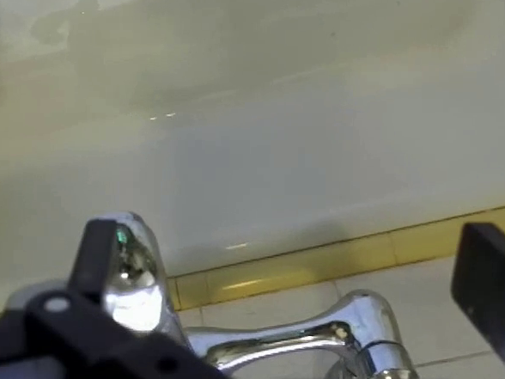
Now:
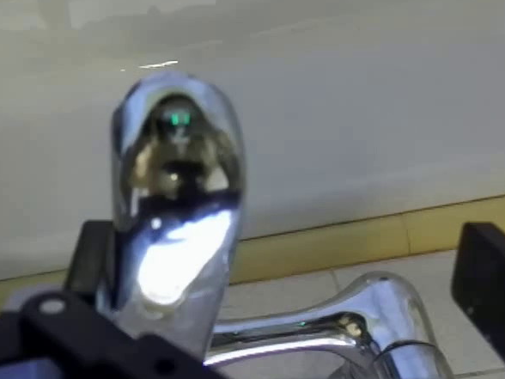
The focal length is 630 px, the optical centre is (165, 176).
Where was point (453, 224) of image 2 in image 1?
[431, 239]
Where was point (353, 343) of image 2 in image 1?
[342, 343]
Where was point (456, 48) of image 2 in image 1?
[432, 86]
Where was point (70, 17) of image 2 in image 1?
[108, 77]
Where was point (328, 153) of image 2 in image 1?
[327, 183]
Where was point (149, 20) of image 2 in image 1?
[173, 76]
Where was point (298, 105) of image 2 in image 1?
[301, 141]
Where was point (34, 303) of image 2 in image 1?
on the gripper
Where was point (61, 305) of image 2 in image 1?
on the gripper
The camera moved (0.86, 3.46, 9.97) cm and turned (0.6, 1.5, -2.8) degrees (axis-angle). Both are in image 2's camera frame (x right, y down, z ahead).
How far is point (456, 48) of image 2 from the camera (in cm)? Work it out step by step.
Match in image 1: (432, 86)
Lens distortion: small
Without the rotation = (432, 86) rotated by (-0.6, -1.5, 2.8) degrees = (416, 106)
Parallax in y = 106 − 48 = 58 px
Pixels from centre = 106 − 176 = -70 px
Depth = (focal length × move down − pixels from centre × move ahead) / parallax = (630 × 3.46 − (-70) × 9.97) / 58 = (2179.8 − (-697.9)) / 58 = 2877.7 / 58 = 49.6 cm
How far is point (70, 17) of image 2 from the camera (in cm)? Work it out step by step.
Match in image 1: (108, 77)
Lens distortion: small
Without the rotation = (108, 77) rotated by (-0.6, -1.5, 2.8) degrees = (96, 80)
Parallax in y = 80 − 17 = 63 px
Pixels from centre = 80 − 176 = -96 px
Depth = (focal length × move down − pixels from centre × move ahead) / parallax = (630 × 3.46 − (-96) × 9.97) / 63 = (2179.8 − (-957.12)) / 63 = 3136.92 / 63 = 49.8 cm
